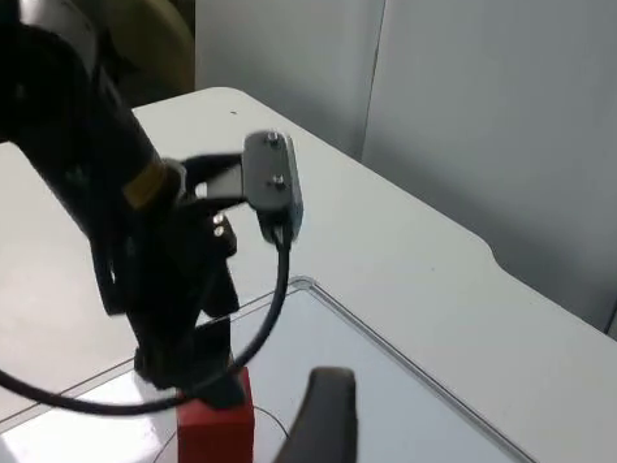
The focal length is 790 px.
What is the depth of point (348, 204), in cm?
93.7
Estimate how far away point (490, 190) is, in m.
0.94
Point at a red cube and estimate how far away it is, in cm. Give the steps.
Location: (216, 425)
Edge pixels: (178, 423), (254, 420)
Span in pixels = √((254 − 178)² + (423 − 420)²) = 76 px
Real span ≈ 4.8 cm
Depth = focal length × real span / span in pixels = 790 × 4.8 / 76 = 49.9 cm
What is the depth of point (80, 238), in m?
0.82
